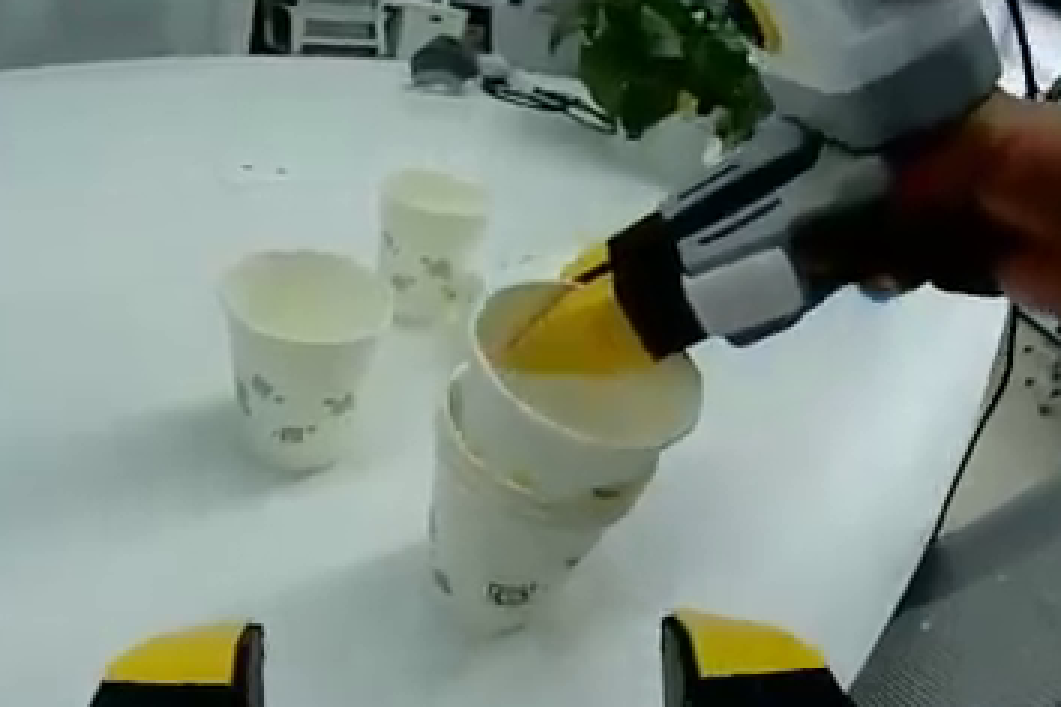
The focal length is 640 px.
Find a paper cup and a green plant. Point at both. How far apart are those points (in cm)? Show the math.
Paper cup: at (310, 316), depth ≈ 28.1 cm
Green plant: at (663, 49), depth ≈ 75.4 cm
Offset across the image ≈ 50.5 cm
Depth offset = 75.4 - 28.1 = 47.3 cm
Distance = sqrt(offset across the image^2 + depth offset^2) = sqrt(50.5^2 + 47.3^2) = 69.2 cm
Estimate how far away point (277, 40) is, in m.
2.860
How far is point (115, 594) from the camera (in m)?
0.209
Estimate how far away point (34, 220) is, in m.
0.426
